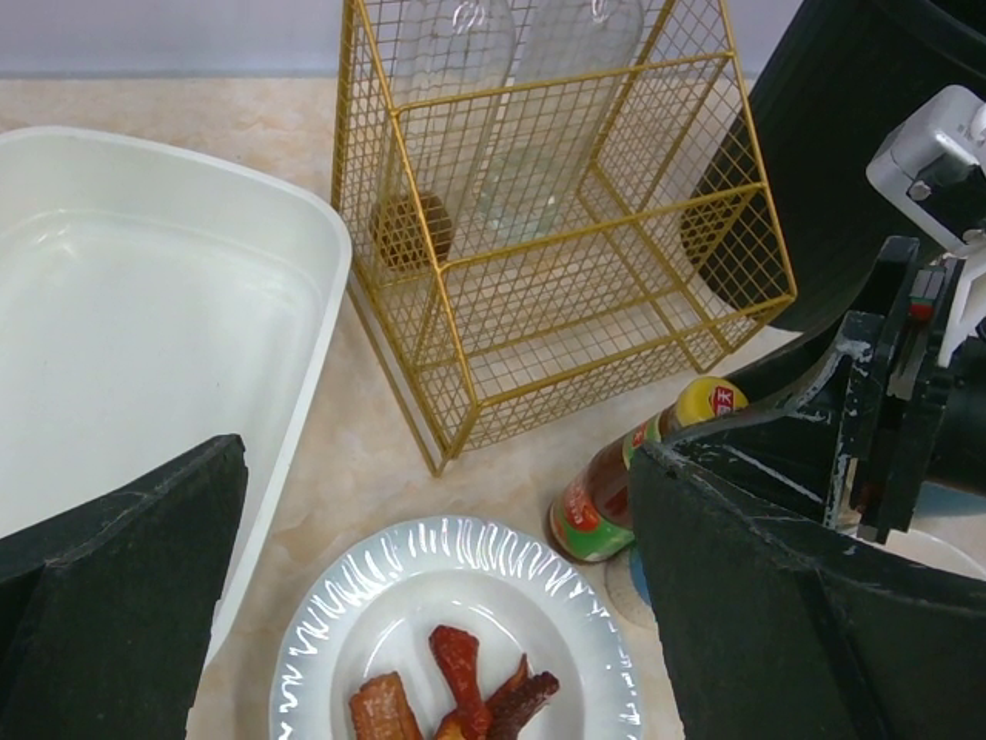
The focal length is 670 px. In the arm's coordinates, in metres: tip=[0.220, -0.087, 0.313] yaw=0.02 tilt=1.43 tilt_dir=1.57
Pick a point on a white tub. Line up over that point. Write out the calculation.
White tub: pixel (80, 319)
Where the gripper would land: (352, 656)
Offset right in the image ≈ -0.212 m
Offset up in the image ≈ 0.222 m
Image right, in the arm's axes = (cos(yaw), sin(yaw)) = (cos(0.02), sin(0.02)) = (1.000, 0.020)
Image up, in the arm's axes = (-sin(yaw), cos(yaw)) = (-0.020, 1.000)
Move = offset right × image right + offset up × image up = -0.212 × (1.000, 0.020) + 0.222 × (-0.020, 1.000) = (-0.216, 0.218) m
Target = tip + move = (0.220, -0.087) + (-0.216, 0.218) = (0.004, 0.131) m
Length of the move = √((-0.216)² + 0.218²) = 0.307 m
Lined up to begin with (within 0.02 m)? 0.307 ≥ 0.02, so no
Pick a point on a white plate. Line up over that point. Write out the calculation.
White plate: pixel (458, 571)
Where the gripper would land: (352, 656)
Offset right in the image ≈ 0.061 m
Offset up in the image ≈ 0.050 m
Image right, in the arm's axes = (cos(yaw), sin(yaw)) = (cos(0.02), sin(0.02)) = (1.000, 0.020)
Image up, in the arm's axes = (-sin(yaw), cos(yaw)) = (-0.020, 1.000)
Move = offset right × image right + offset up × image up = 0.061 × (1.000, 0.020) + 0.050 × (-0.020, 1.000) = (0.060, 0.051) m
Target = tip + move = (0.220, -0.087) + (0.060, 0.051) = (0.280, -0.036) m
Length of the move = √(0.060² + 0.051²) = 0.079 m
Lined up to begin with (within 0.02 m)? 0.079 ≥ 0.02, so no
